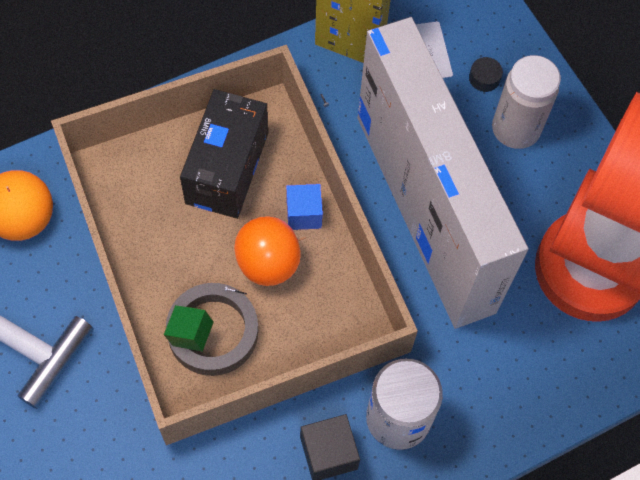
I need to know if the block at (304, 207) is closer than 3 ft to the camera.
nope

Estimate depth: the box at (437, 175). A rough figure will do.
~4 ft

3 ft: is the hammer at (44, 355) farther than that from the camera?
yep

How far from the camera would you say the point at (43, 421) is? A rough figure will do.
~4 ft

